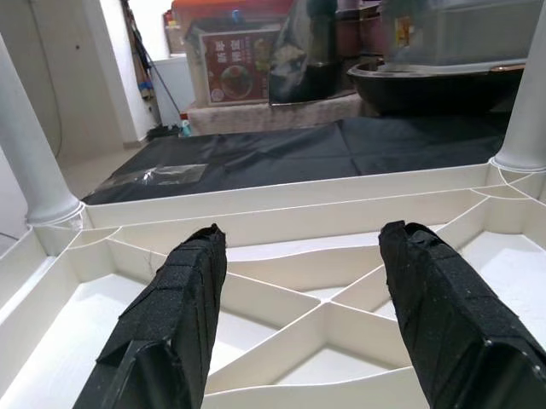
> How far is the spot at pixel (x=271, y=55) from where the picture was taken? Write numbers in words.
Ninety-five centimetres.
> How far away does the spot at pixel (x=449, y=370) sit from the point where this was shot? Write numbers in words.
Seven centimetres.
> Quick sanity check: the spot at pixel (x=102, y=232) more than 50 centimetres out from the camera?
No.
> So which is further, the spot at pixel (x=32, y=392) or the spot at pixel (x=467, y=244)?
The spot at pixel (x=467, y=244).
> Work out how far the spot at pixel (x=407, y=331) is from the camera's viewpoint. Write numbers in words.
Nine centimetres.
